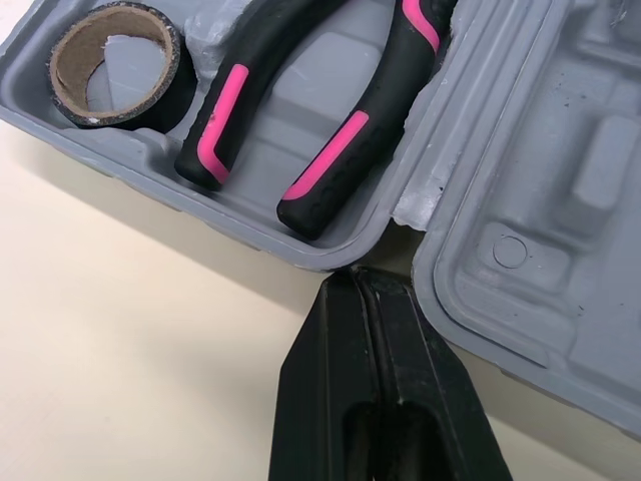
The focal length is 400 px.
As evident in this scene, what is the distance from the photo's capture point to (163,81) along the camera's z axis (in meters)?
0.11

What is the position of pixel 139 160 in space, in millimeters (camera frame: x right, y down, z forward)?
(-45, -20, 96)

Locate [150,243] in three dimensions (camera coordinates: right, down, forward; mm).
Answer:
(-50, 0, 112)

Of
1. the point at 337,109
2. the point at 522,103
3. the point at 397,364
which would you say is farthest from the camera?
the point at 337,109

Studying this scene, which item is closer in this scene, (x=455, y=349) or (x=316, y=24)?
(x=455, y=349)

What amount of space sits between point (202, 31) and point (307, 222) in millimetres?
64

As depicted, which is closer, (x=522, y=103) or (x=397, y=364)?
(x=397, y=364)

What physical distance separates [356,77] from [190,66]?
48 mm

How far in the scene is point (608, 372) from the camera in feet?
0.27

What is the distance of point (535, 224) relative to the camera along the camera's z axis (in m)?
0.09

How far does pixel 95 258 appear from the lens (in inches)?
4.47

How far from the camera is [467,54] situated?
0.09m

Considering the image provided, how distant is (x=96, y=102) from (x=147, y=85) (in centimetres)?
1.9

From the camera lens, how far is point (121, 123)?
10.3cm

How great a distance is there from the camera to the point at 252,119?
0.11 m

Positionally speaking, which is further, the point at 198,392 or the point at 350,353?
the point at 198,392

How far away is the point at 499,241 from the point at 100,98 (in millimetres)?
120

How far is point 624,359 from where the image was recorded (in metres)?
0.08

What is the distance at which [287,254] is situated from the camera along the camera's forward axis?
8.2 centimetres

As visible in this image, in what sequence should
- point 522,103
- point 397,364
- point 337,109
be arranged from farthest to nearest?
point 337,109 → point 522,103 → point 397,364

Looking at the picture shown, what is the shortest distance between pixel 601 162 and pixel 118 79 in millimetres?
130

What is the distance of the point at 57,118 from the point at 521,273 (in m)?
0.13

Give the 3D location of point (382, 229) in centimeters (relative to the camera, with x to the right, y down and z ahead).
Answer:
(1.2, -0.2, 8.2)
